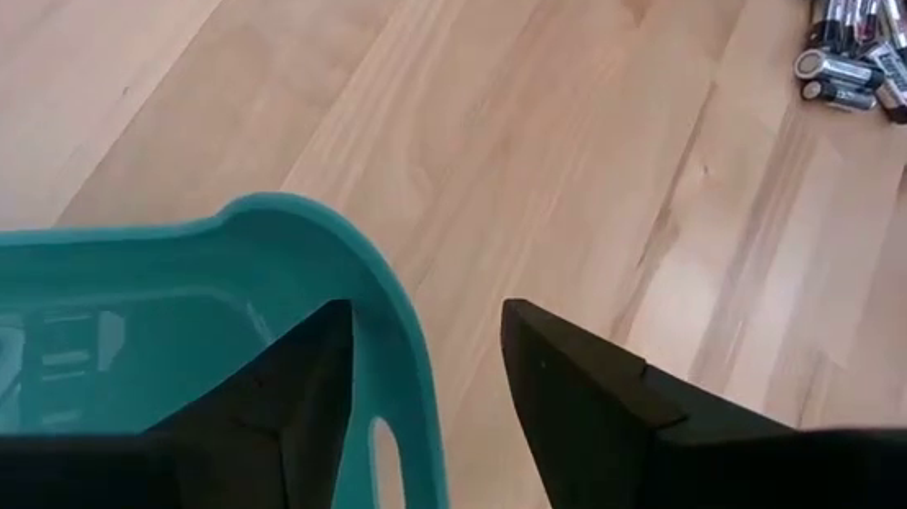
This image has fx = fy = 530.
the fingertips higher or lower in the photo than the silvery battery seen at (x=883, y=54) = lower
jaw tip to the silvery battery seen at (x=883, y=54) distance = 316 millimeters
